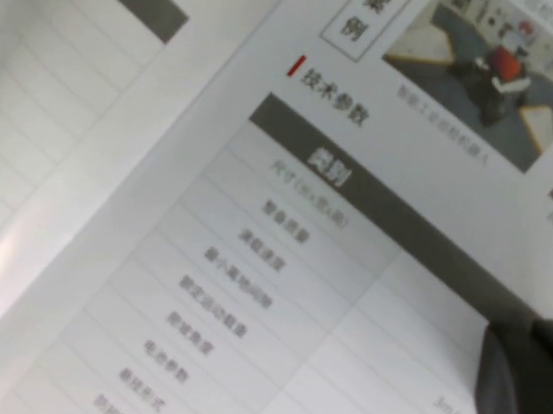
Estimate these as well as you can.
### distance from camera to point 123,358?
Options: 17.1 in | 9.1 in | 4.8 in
4.8 in

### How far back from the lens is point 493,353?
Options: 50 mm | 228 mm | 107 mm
107 mm

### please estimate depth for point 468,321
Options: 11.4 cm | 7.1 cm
11.4 cm

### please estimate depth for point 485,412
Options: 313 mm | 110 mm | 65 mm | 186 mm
110 mm

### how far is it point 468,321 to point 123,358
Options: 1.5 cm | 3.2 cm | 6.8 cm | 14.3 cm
6.8 cm

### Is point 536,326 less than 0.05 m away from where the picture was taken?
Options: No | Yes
No

